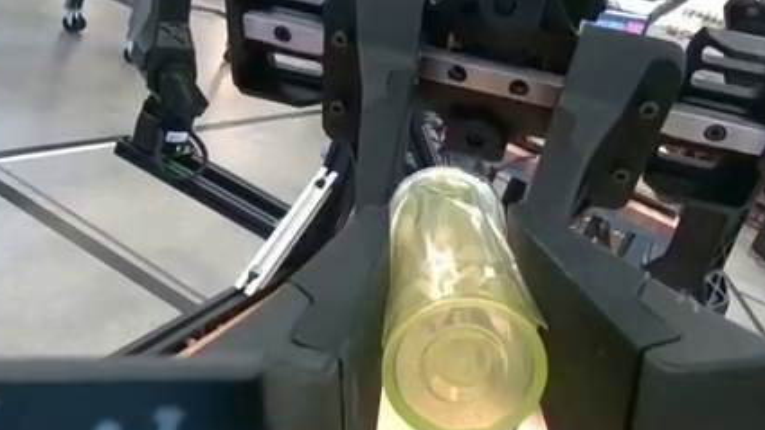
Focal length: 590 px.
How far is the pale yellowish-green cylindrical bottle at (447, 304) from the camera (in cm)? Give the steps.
Actual size ≈ 2.1 cm
Edge pixels: (387, 304), (533, 304)
Apparent size = 533 − 387 = 146 px
Depth = focal length × actual size / apparent size = 590 × 2.1 / 146 = 8.5 cm
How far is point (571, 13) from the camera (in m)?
0.195
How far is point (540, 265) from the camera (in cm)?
8.9
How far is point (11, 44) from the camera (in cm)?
339.4
